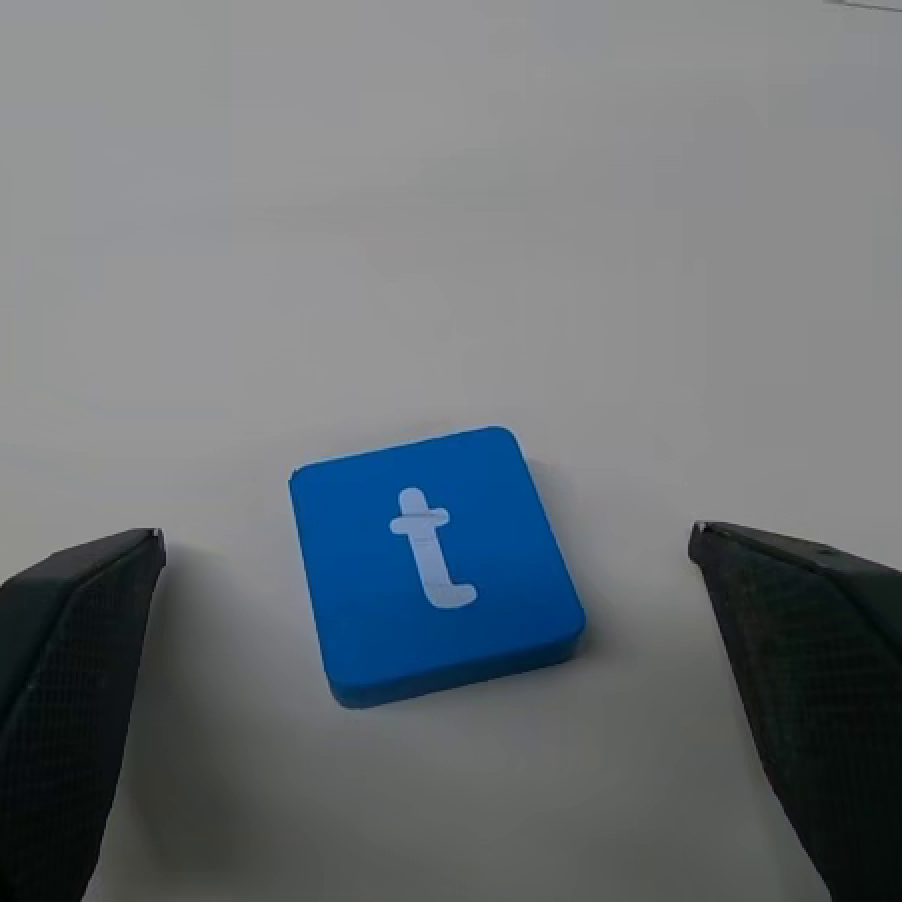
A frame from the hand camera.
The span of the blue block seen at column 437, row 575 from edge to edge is 3.2 centimetres.
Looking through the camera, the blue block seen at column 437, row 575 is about 10.1 centimetres away.
